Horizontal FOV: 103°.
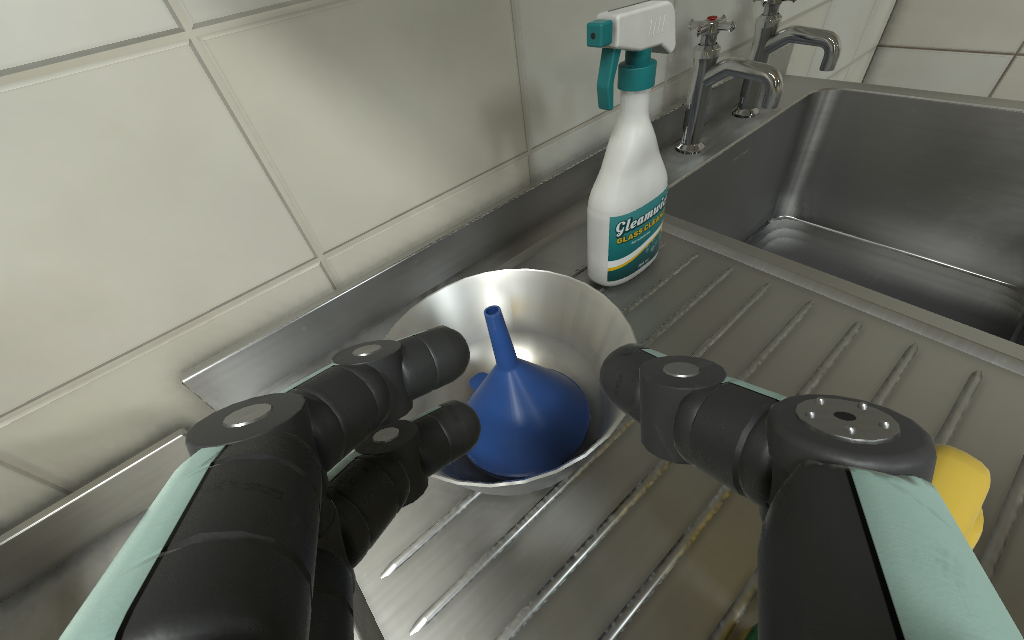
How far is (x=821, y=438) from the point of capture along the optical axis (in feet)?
0.259

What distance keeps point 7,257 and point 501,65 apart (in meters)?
0.454

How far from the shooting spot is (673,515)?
1.011ft

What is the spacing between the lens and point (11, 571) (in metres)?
0.365

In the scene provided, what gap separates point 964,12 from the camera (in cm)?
105.9

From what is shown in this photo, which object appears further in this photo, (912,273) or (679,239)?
(912,273)

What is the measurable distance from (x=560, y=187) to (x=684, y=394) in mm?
532

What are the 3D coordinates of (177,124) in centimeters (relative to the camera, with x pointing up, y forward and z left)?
(14.9, 30.8, 25.5)

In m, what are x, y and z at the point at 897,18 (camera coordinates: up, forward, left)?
(0.858, 1.153, -1.097)

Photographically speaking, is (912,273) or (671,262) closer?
(671,262)

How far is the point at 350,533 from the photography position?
0.104 metres

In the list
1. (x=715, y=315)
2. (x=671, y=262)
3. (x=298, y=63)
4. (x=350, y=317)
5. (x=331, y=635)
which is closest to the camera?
(x=331, y=635)

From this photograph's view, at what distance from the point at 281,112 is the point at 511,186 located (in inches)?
11.23

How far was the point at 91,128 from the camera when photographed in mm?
281

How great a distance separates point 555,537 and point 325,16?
45.7cm

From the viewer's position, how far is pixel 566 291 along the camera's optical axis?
1.234ft

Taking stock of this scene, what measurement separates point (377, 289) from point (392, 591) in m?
0.304

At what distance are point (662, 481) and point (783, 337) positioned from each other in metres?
0.205

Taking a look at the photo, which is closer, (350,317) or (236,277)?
(236,277)

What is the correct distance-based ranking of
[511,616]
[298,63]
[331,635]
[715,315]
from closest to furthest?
[331,635], [511,616], [298,63], [715,315]

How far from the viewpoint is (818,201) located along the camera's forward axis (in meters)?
0.926

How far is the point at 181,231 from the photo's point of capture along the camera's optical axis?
342 millimetres

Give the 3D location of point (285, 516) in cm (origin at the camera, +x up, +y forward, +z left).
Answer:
(-3.1, 6.3, 3.5)
